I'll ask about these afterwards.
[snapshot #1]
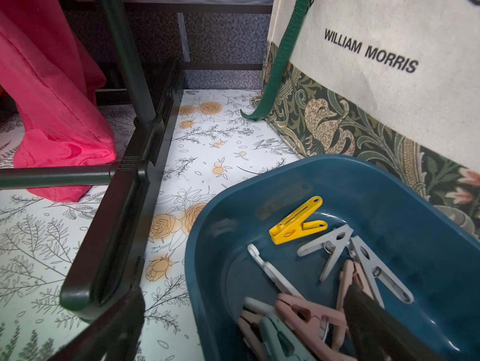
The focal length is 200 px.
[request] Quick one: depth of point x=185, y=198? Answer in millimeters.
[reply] 222 mm
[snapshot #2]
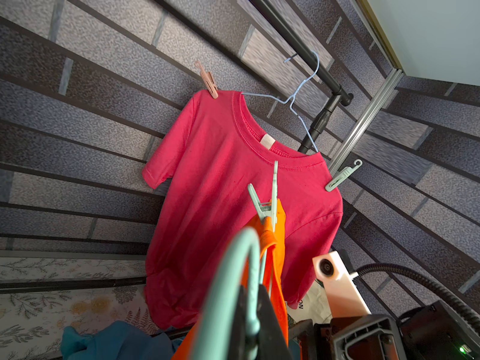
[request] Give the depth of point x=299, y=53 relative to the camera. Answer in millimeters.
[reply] 362 mm
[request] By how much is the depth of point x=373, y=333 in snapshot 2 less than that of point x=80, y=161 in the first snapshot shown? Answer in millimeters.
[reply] 56 mm
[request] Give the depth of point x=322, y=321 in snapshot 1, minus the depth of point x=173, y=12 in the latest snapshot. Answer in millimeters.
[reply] -296 mm
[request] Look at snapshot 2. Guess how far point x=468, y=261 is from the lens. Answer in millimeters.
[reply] 508 mm
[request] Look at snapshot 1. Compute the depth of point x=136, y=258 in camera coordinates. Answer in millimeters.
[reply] 165 mm
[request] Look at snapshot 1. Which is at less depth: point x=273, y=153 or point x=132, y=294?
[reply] point x=132, y=294
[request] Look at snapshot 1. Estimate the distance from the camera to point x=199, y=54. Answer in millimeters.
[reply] 394 mm
